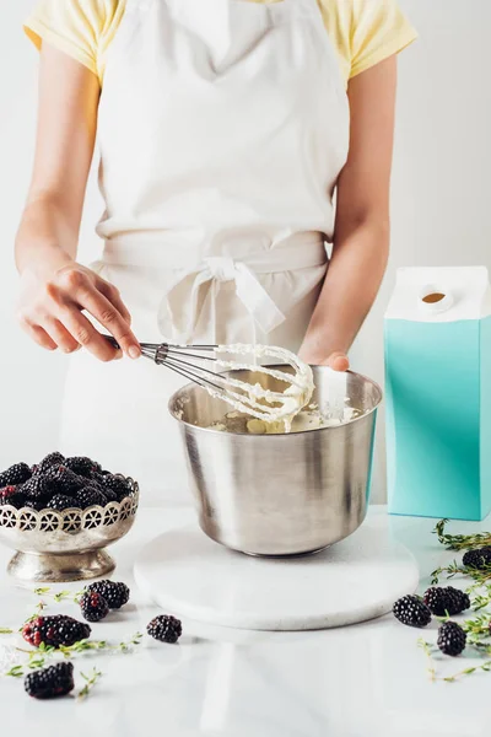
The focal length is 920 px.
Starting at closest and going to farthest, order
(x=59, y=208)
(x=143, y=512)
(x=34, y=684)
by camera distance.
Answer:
(x=34, y=684)
(x=143, y=512)
(x=59, y=208)

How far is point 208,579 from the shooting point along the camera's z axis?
119 centimetres

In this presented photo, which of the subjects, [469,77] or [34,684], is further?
[469,77]

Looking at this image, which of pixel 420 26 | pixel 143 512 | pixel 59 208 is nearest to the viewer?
pixel 143 512

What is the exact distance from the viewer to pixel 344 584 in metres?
1.17

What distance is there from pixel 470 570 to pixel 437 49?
174cm

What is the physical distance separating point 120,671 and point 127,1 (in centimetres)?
132

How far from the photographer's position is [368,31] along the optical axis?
185 cm

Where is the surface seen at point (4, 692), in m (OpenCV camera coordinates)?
(-0.25, 0.33, 0.94)

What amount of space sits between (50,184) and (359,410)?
0.80 metres

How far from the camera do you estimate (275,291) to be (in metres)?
1.82

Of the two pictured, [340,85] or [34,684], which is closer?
[34,684]

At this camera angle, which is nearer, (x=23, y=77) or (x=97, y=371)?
(x=97, y=371)

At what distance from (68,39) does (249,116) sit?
14.8 inches

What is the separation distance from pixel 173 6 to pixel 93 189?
2.94 feet

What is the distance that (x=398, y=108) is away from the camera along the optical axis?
2.56 m

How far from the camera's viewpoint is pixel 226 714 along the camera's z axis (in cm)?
90

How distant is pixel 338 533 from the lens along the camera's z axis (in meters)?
1.21

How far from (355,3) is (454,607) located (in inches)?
50.5

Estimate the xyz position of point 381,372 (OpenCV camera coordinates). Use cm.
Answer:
(40, 1, 270)

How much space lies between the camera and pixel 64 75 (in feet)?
5.84

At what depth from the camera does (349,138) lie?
1.89 metres

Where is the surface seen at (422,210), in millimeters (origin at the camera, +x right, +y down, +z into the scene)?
(503, -447, 2619)
